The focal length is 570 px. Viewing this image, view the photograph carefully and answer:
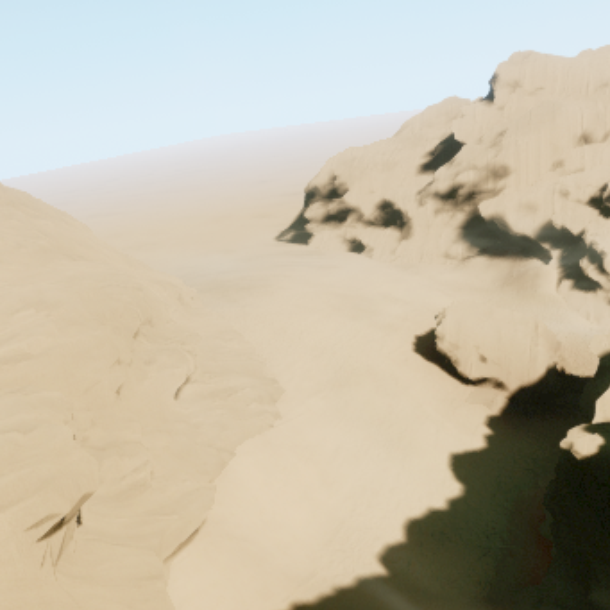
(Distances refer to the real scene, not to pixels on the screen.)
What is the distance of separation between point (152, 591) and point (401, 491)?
1875 cm

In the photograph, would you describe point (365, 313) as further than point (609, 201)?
No

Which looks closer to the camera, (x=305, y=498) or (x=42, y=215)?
(x=305, y=498)

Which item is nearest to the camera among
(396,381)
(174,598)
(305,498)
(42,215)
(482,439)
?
(174,598)

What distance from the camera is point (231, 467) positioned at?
3043 centimetres

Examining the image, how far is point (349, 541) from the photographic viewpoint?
30132mm

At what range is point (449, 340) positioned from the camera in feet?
150

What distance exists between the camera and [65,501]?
1541cm

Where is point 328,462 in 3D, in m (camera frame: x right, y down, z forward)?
(1.32, 9.43, 35.11)

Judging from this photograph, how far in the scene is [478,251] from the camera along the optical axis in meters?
77.5

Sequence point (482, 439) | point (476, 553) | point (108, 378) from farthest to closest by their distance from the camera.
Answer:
1. point (482, 439)
2. point (476, 553)
3. point (108, 378)

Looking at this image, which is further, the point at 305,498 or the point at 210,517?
the point at 305,498

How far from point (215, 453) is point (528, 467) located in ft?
63.9

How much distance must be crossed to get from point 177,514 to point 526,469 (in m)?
22.4

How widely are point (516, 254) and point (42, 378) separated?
62602mm

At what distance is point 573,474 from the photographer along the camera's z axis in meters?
20.8

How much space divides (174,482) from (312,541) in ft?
28.2

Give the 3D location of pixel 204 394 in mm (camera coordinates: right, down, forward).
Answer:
(-5984, 5242, 33869)

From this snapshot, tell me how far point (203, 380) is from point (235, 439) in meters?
4.61

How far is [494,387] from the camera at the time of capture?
4385 centimetres

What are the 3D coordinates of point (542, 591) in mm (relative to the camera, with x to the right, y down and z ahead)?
(8438, 10179, 21406)

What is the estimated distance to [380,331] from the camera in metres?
51.3

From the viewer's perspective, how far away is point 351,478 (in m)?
34.5
